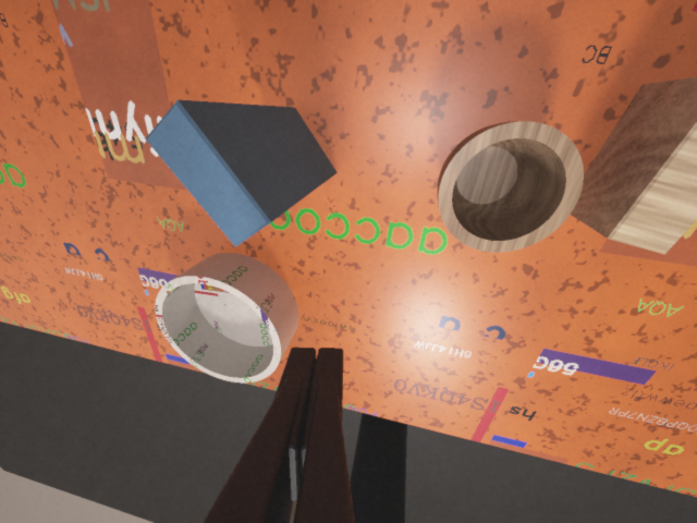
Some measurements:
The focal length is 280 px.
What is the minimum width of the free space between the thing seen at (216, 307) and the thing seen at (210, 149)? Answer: 6.3 cm
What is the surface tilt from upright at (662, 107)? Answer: 0°
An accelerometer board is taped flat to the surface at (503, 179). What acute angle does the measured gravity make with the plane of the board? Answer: 90°
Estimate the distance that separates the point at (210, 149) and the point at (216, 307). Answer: 16.3 cm
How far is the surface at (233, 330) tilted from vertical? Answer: 90°
